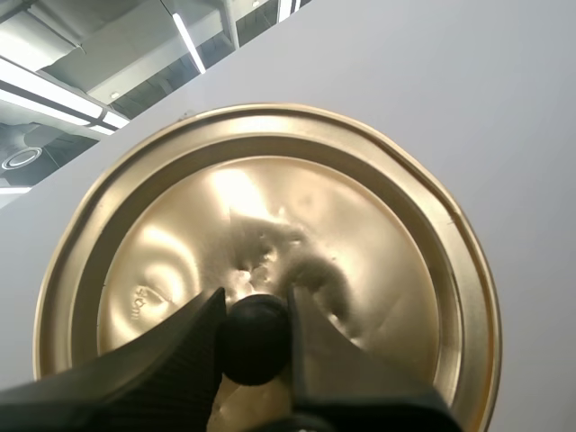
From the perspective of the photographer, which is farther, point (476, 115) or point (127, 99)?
point (127, 99)

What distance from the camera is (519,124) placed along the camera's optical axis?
373mm

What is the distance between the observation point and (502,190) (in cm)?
36.3

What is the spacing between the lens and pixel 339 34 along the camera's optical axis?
407 millimetres

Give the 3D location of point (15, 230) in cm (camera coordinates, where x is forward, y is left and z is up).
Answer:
(36.7, 29.2, -2.1)

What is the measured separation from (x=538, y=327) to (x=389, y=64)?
1.038 ft

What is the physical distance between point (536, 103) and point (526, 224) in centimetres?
13.4

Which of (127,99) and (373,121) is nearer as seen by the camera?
(373,121)

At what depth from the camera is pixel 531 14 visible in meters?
0.401

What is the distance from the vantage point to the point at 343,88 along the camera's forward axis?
392 mm

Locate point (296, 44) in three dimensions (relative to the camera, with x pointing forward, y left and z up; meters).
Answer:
(0.406, -0.005, 0.194)

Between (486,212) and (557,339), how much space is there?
14.1 cm

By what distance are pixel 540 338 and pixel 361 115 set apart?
0.289 meters

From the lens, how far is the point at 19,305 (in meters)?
0.349

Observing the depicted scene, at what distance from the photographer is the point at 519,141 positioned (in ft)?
1.214

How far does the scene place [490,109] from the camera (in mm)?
378
